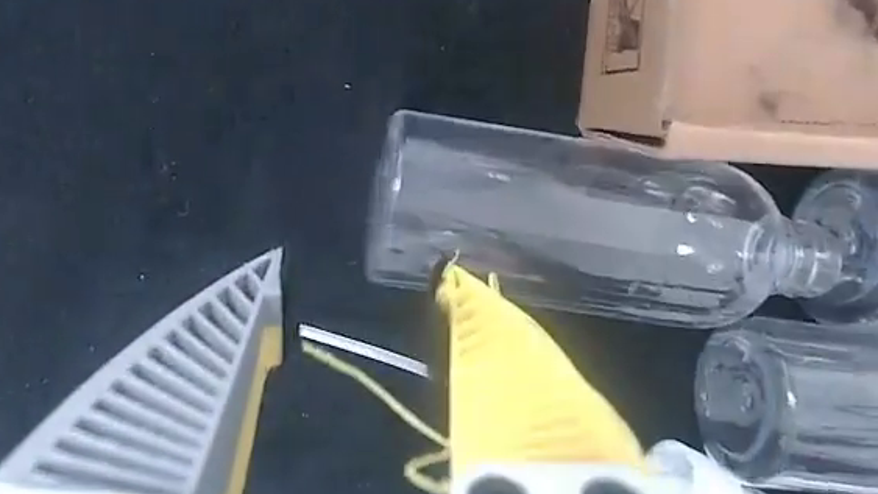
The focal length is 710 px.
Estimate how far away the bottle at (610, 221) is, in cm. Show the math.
Physical size ≈ 3.8 cm
Edges: (596, 313), (622, 147)
Size in the image = √((622 − 596)² + (313 − 147)²) = 168 px
Distance from the camera = focal length × physical size ÷ size in the image = 710 × 3.8 ÷ 168 = 16.1 cm
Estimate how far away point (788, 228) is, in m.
0.166
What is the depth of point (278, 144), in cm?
18.8
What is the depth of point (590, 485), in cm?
7.7
